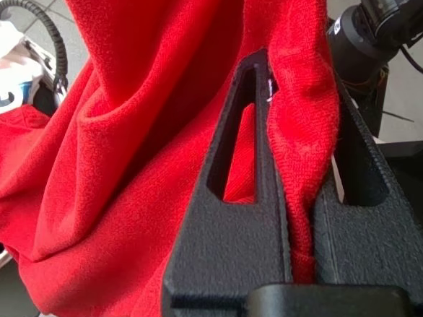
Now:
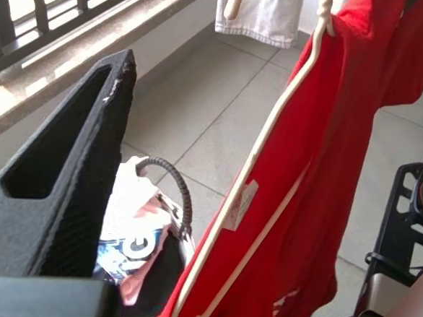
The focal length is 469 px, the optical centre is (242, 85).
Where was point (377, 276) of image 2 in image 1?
hidden
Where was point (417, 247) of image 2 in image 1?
hidden
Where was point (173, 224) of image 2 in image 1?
[46, 75]
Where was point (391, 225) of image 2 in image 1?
hidden
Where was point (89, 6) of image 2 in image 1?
out of view
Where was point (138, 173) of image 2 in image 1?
out of view
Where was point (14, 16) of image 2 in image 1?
out of view
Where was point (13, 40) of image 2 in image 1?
out of view
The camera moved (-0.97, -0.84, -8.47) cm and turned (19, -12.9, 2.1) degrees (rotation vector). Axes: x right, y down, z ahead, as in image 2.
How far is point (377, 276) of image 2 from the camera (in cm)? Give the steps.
Match in image 1: hidden, so can't triangulate
Depth ≈ 56.2 cm
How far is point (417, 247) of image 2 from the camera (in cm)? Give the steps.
Match in image 1: hidden, so can't triangulate
Depth ≈ 62.6 cm
